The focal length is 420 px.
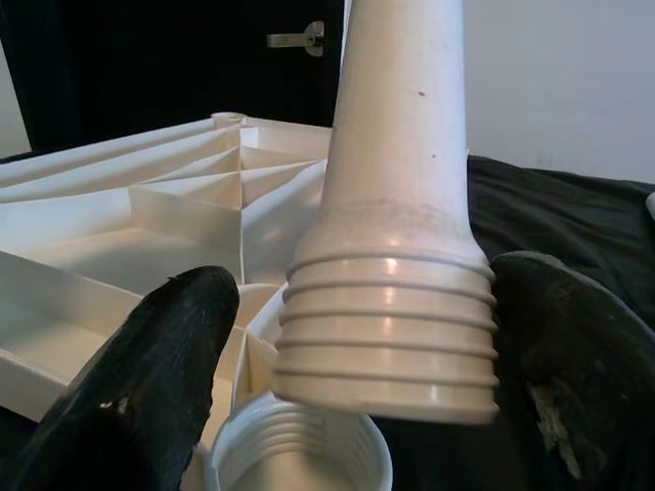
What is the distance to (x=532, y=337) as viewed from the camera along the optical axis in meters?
0.074

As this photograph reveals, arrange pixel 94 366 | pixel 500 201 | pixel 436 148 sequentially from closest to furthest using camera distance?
pixel 94 366, pixel 436 148, pixel 500 201

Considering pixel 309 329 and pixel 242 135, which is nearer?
pixel 309 329

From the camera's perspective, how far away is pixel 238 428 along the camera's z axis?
0.463 ft

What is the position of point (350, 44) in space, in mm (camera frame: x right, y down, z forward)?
(6, -50, 105)

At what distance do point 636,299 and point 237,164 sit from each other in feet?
1.128

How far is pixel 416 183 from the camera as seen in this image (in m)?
0.086

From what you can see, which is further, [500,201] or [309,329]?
[500,201]

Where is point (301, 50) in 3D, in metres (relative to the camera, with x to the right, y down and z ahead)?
(-0.051, -0.378, 0.824)

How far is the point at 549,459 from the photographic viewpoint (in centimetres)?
6.9

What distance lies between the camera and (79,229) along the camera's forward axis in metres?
0.281

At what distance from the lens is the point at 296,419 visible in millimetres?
154

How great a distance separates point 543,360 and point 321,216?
0.050 metres

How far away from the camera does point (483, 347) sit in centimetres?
7.3

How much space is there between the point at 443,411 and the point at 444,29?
8.6 centimetres

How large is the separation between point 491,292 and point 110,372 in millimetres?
72

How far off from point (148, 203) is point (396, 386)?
288 millimetres

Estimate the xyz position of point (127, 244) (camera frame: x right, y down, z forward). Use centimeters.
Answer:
(-13.3, 0.3, 27.6)

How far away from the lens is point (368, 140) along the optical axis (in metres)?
0.092

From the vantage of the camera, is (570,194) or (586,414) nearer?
(586,414)

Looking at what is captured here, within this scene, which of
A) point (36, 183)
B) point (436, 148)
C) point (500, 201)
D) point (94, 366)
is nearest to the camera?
point (94, 366)

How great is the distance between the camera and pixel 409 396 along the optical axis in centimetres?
6.6

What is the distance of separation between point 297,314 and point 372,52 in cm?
6.4
